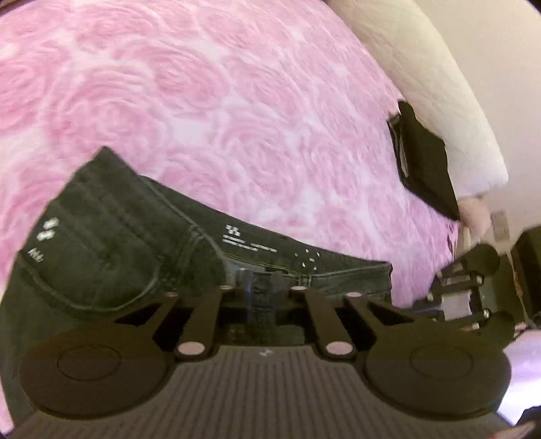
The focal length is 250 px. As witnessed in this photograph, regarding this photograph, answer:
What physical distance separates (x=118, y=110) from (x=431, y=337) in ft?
0.78

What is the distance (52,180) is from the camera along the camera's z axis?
131mm

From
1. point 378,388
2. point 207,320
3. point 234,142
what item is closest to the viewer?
point 378,388

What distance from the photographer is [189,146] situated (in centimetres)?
19.8

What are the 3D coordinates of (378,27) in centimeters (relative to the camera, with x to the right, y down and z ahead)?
(26.9, -46.2, 43.5)

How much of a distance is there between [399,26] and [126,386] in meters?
0.71

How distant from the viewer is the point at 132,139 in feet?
0.56

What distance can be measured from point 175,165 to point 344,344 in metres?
0.17

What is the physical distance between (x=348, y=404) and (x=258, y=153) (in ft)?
0.72

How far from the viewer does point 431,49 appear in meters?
0.39

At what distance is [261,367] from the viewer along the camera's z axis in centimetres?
5.5

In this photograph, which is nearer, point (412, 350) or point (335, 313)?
point (412, 350)

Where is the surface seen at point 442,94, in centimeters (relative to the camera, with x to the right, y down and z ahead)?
(39.4, -28.1, 41.5)

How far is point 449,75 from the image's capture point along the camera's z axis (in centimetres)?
39.1

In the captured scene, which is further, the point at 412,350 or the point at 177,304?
the point at 177,304

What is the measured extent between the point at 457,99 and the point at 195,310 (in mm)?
629

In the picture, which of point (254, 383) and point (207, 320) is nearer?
point (254, 383)

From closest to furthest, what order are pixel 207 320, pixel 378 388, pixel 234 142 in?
pixel 378 388
pixel 207 320
pixel 234 142

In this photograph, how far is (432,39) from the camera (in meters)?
0.38

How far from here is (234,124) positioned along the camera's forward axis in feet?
0.74

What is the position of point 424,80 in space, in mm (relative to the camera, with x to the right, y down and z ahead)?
(358, -315, 427)

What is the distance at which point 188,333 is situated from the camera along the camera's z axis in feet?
0.22

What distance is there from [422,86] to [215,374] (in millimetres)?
628
